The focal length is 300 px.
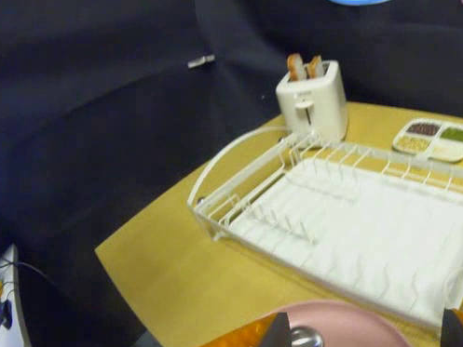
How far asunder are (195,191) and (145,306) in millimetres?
233

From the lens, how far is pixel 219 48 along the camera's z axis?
0.976 meters

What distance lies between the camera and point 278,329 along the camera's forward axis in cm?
12.6

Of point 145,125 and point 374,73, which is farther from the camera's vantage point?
point 145,125

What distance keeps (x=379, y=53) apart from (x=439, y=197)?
52.1 centimetres

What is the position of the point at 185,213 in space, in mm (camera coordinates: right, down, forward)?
(-95, 86, 605)

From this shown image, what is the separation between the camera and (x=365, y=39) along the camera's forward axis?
0.687 metres

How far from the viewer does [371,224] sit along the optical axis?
388 millimetres

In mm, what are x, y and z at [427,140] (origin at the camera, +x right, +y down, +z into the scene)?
(376, -84, 505)

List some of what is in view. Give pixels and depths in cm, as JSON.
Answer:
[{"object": "toaster", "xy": [313, 97], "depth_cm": 54.6}, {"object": "dish rack", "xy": [368, 223], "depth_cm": 39.4}, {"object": "divided dish", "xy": [434, 140], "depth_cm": 49.7}]

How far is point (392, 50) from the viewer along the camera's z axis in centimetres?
64.8

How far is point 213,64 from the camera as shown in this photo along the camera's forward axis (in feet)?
3.296

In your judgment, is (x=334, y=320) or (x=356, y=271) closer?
(x=334, y=320)

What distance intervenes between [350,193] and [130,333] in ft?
4.054

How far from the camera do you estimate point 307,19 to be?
77.3 cm

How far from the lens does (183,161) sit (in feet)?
3.515

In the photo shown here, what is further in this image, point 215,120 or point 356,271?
point 215,120

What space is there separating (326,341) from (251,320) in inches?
4.04
